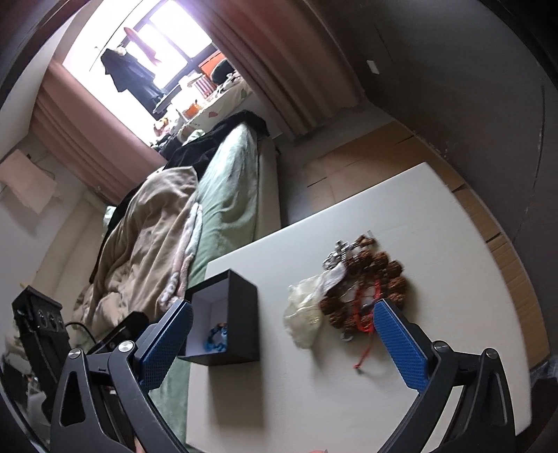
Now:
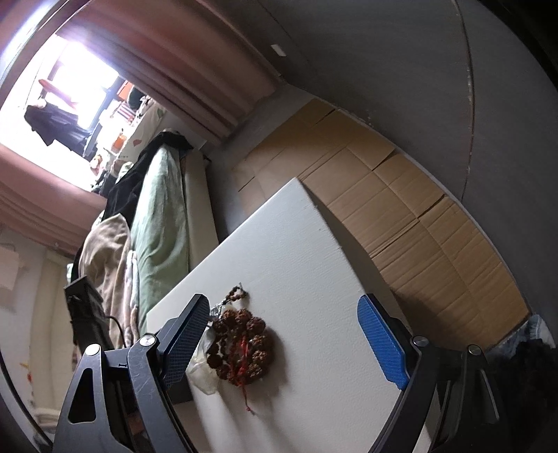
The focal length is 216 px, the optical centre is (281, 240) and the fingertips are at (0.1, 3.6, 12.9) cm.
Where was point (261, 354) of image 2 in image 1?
[399, 296]
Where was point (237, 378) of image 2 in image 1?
[362, 323]
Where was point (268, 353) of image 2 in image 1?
[404, 297]
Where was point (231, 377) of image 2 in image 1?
[352, 323]
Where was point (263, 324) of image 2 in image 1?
[400, 269]
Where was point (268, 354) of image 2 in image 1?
[404, 298]
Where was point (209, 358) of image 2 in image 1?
[324, 301]
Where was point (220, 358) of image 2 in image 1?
[341, 302]
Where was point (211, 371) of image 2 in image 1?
[313, 320]
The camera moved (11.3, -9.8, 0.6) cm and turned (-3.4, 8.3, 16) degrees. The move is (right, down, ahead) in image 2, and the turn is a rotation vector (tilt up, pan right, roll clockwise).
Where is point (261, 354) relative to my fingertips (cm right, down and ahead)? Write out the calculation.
Match in image 1: (399, 296)
Lens distortion: too large to triangulate
Depth by eye ≈ 18.7 cm
Right of the camera ≈ -2.0 cm
Down from the camera ≈ 11.1 cm
Offset = (right, down, depth) - fingertips = (-2.0, 11.1, 18.7) - (0.1, 3.6, 12.9) = (-2.1, 7.5, 5.8) cm
Between the fingers? no
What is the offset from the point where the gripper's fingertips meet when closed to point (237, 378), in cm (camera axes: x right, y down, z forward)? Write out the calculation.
Match in image 1: (362, 323)
Lens distortion: too large to triangulate
Depth by eye ≈ 18.8 cm
Right of the camera ≈ -4.6 cm
Down from the camera ≈ 14.4 cm
Offset = (right, down, depth) - fingertips = (-4.6, 14.4, 18.8) - (0.1, 3.6, 12.9) = (-4.7, 10.8, 5.9) cm
Between the fingers? no
